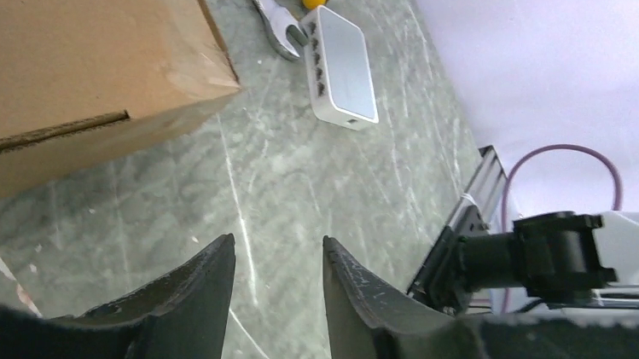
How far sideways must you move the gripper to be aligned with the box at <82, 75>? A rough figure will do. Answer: In the left-right direction, the box at <82, 75> is displaced from the claw by 7 cm left.
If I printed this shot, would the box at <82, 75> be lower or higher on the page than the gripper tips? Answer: The box at <82, 75> is higher in the shot.
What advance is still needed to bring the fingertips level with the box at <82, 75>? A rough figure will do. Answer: Moving straight along its axis, the tool tip reaches the level of the box at <82, 75> after 4 cm.
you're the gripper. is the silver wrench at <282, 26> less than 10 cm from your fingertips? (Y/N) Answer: N
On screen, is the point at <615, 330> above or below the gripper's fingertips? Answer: The point at <615, 330> appears below the gripper's fingertips in the photo.
